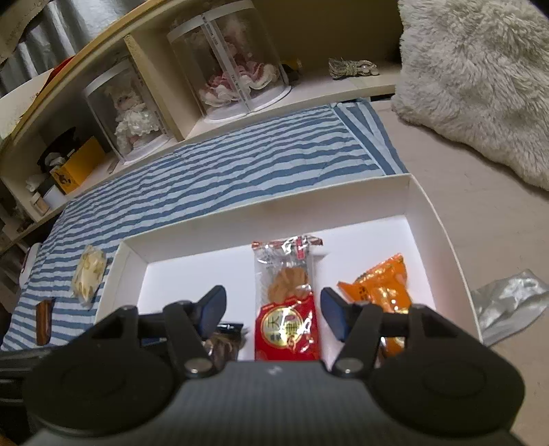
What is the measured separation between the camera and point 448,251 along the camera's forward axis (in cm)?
14.6

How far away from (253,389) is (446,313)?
0.167 meters

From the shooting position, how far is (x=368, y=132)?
12.33 inches

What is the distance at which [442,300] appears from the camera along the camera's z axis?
157 mm

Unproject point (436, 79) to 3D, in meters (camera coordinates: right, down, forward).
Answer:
(0.211, -0.200, 0.236)

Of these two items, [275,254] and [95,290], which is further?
[95,290]

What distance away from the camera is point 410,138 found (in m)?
0.311

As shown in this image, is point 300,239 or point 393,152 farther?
point 393,152

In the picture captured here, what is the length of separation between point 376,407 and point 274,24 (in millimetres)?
708

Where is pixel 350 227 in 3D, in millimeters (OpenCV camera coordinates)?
(73, -6, 238)

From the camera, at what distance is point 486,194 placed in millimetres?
221

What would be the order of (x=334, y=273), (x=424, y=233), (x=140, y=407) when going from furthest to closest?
(x=334, y=273) → (x=424, y=233) → (x=140, y=407)

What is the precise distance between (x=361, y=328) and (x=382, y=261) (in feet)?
0.440

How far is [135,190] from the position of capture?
1.360 ft

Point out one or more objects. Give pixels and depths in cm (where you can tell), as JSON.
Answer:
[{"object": "fluffy cushion", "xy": [480, 86]}, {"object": "red cookie packet", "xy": [286, 308], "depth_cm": 17.8}, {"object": "box", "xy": [275, 206], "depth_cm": 23.1}, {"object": "silver packet", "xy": [504, 305]}, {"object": "orange packet", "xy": [380, 288], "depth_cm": 16.9}, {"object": "brown bar", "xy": [43, 320]}]

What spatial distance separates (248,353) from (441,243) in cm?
17.3

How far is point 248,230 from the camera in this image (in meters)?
0.251

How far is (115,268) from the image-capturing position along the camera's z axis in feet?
0.823
